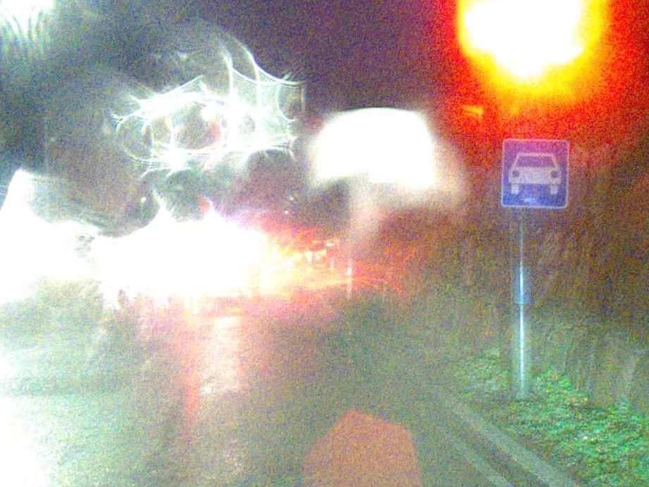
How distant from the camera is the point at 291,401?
11522 mm

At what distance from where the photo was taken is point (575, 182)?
1054cm

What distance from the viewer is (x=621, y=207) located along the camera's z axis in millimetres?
10471

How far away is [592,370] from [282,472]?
11.5 ft

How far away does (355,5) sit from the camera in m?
25.0

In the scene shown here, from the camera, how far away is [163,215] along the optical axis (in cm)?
7073

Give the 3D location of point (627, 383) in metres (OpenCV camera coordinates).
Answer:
(2.38, 1.05, 9.08)

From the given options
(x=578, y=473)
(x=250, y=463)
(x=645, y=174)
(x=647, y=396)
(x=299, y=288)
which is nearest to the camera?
(x=578, y=473)

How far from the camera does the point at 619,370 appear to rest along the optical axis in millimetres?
9170

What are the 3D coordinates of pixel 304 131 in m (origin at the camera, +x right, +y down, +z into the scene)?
(-0.46, -2.34, 25.14)

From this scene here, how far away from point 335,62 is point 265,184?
152 feet

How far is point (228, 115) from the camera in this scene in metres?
70.9

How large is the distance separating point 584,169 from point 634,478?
410 centimetres

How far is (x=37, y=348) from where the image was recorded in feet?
54.0

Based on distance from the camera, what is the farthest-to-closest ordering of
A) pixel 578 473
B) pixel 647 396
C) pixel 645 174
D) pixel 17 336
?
pixel 17 336
pixel 645 174
pixel 647 396
pixel 578 473

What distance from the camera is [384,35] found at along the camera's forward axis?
2501 centimetres

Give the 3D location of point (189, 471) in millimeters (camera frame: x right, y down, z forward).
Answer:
(-934, 1502, 7861)

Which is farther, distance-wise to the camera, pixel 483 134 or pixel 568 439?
pixel 483 134

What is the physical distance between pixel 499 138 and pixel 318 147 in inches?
581

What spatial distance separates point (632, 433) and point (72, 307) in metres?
20.5

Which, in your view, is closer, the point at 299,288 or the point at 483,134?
the point at 483,134

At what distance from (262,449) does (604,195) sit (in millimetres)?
4024

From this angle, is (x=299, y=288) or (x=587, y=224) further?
(x=299, y=288)
